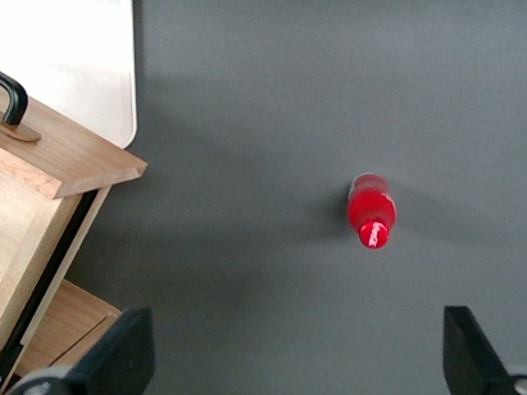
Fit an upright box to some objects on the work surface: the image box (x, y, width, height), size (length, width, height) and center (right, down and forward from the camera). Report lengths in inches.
red bottle: [347, 173, 49, 77], [1.7, 1.6, 7.4], [4.5, 0.2, 21.1] in

